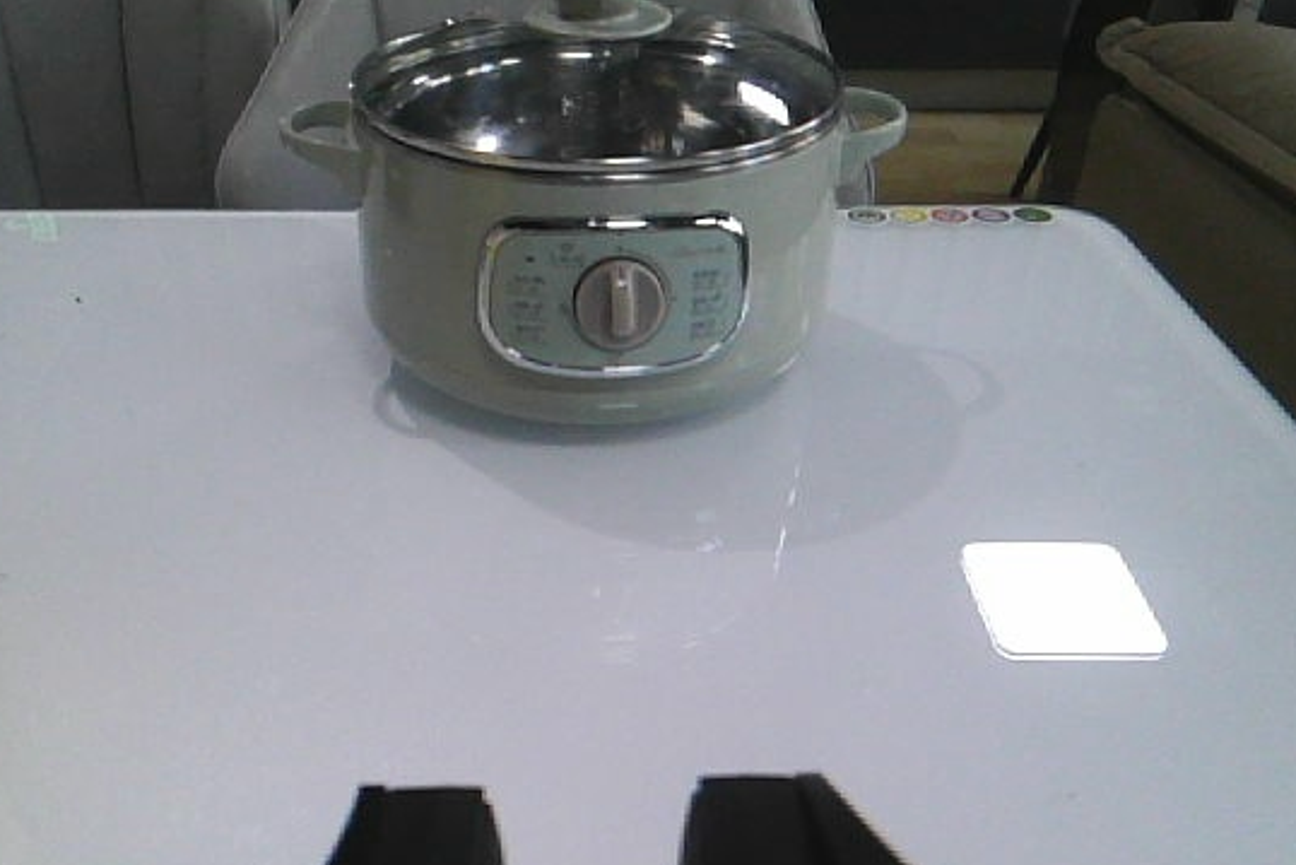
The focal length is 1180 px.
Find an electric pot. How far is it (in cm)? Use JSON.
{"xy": [593, 186], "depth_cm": 49.3}
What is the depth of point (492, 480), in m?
0.557
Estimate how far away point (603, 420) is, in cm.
56.5
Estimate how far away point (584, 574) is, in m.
0.499
